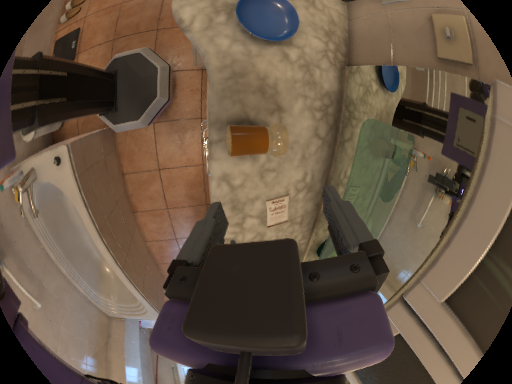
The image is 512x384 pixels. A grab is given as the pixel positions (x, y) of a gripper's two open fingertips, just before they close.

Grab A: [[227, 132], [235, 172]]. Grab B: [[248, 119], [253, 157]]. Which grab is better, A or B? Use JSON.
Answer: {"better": "B", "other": "finger_hits_object"}

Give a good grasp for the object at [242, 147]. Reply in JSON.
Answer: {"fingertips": [[255, 157], [256, 120]]}

